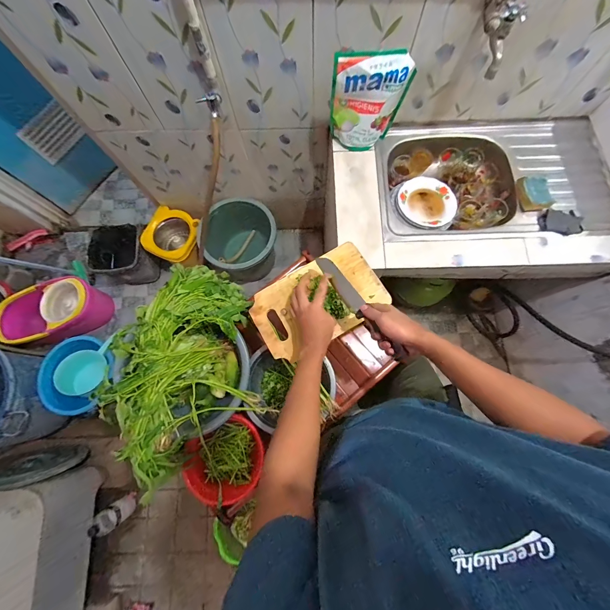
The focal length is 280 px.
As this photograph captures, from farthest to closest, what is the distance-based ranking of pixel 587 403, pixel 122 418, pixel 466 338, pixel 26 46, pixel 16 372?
pixel 466 338 > pixel 16 372 > pixel 587 403 > pixel 26 46 > pixel 122 418

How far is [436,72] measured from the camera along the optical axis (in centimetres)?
75.4

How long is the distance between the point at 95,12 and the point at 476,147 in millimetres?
1057

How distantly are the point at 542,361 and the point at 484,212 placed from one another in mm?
714

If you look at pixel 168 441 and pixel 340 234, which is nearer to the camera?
pixel 168 441

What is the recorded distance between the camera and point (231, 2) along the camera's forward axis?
24.44 inches

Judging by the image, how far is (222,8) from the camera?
2.070 ft

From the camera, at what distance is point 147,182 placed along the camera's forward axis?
4.045ft

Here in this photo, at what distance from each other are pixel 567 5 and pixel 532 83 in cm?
17.6

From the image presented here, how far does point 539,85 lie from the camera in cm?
78.1

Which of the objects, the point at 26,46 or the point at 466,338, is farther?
the point at 466,338

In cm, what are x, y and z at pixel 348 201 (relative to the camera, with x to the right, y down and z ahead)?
(13.0, -30.7, 84.2)

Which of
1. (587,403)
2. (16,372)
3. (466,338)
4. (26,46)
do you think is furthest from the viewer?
(466,338)

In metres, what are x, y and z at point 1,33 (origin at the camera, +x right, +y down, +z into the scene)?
(-0.744, -0.666, 0.697)

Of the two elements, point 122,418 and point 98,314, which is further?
point 98,314

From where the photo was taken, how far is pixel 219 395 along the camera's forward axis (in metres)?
0.735

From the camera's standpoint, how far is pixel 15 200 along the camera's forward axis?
54.38 inches

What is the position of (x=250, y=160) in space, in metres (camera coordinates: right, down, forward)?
(-0.206, -0.547, 1.076)

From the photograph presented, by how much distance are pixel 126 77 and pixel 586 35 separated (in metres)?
1.170

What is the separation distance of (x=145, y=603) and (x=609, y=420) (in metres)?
1.866

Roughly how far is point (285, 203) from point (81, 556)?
5.414 ft

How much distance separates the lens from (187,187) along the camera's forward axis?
1213mm

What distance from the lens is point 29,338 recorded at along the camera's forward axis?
1.255m
